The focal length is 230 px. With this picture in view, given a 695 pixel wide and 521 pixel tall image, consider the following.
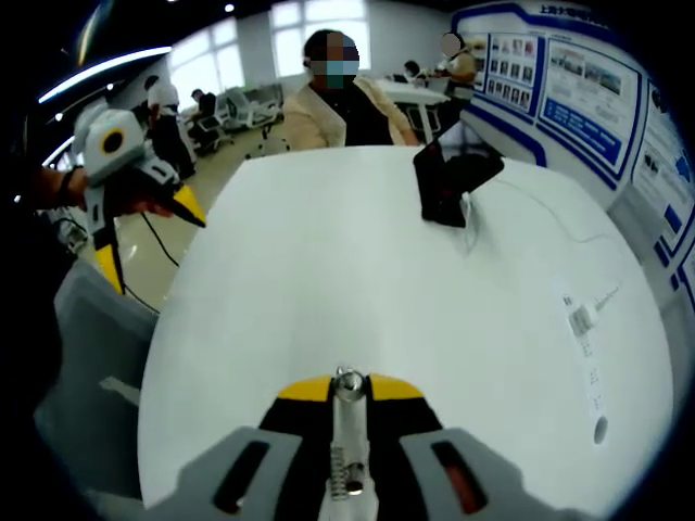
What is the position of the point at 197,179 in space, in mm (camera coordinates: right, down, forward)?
(-1889, -1095, 2177)

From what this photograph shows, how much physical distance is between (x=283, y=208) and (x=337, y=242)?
125 millimetres

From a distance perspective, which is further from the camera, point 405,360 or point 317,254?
point 317,254

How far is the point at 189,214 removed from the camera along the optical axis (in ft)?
0.570

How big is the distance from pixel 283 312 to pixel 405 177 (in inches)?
13.10

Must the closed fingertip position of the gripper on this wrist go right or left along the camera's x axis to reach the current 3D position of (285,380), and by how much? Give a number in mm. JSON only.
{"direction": "left", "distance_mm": 66}

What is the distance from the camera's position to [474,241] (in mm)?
296

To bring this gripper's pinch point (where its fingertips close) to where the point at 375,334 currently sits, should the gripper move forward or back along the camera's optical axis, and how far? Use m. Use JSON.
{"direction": "forward", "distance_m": 0.093}

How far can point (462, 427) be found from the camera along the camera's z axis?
15.3cm

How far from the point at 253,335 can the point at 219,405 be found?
86mm

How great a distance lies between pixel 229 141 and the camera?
2.935 meters

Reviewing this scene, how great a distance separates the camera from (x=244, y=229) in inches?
12.97

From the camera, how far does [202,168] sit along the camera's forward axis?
2376 millimetres

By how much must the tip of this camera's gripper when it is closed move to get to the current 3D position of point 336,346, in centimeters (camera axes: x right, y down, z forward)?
(-1.9, 1.4, 8.7)

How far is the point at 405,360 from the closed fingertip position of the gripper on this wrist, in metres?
0.092

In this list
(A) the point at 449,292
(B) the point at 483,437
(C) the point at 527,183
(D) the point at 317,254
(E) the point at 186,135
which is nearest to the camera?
(B) the point at 483,437

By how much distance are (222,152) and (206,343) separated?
348.4cm

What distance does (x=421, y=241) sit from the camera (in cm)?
29.8

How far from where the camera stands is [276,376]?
7.60 inches

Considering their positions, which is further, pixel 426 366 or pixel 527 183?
pixel 527 183

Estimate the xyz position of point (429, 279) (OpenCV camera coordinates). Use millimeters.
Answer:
(92, 13, 258)

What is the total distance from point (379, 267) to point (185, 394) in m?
0.275

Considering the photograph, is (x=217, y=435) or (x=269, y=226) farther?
(x=269, y=226)

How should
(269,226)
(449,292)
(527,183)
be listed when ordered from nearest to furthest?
(449,292) → (269,226) → (527,183)

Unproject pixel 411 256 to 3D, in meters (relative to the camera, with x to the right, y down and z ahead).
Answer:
(0.075, -0.015, 0.281)

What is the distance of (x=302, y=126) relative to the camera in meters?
0.661

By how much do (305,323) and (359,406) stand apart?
10.0 centimetres
